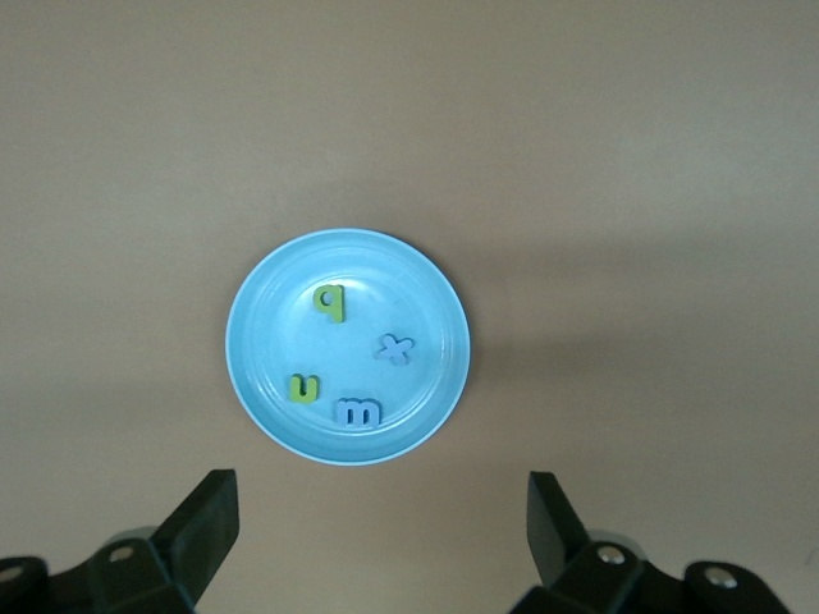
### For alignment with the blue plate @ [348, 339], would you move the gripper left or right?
Left, judging by the image.

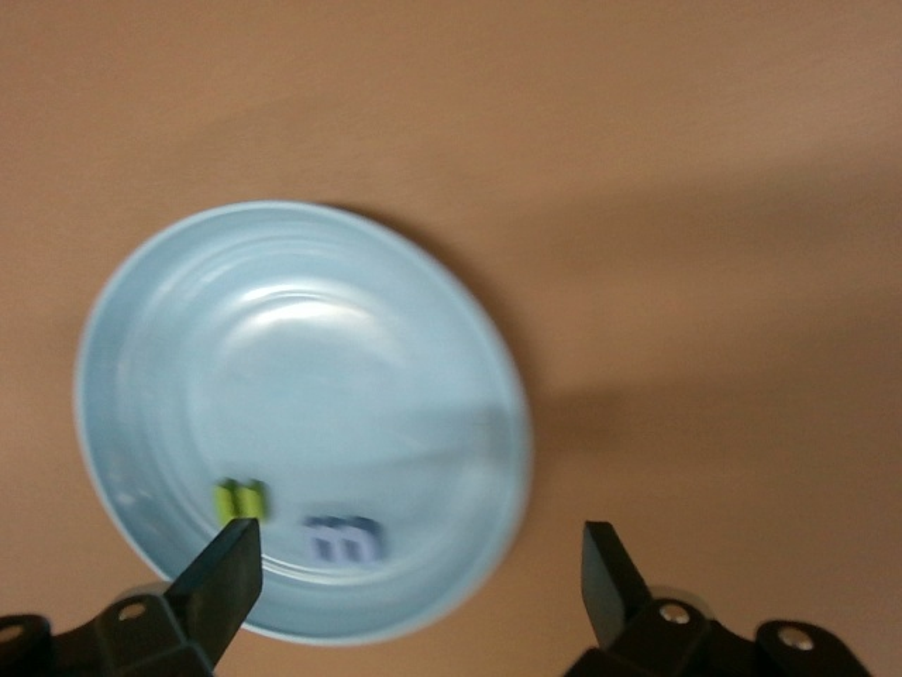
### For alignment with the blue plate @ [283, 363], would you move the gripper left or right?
Left, judging by the image.

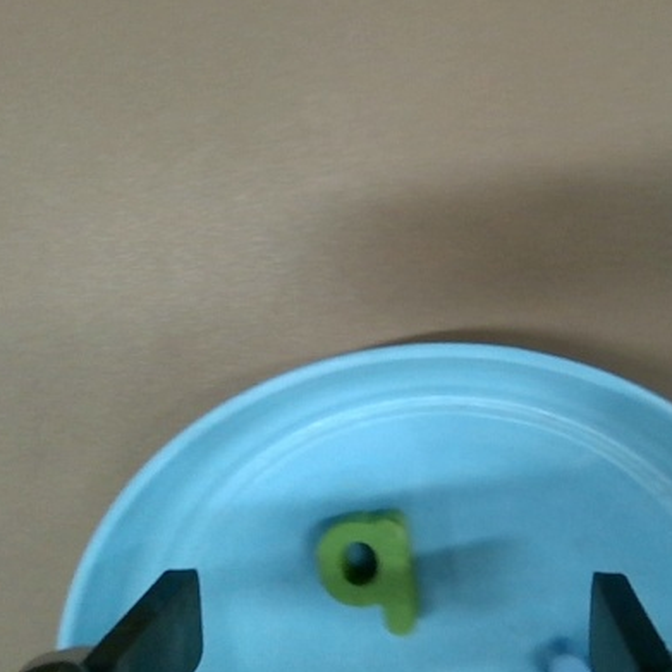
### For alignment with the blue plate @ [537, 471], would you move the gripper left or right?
Right, judging by the image.

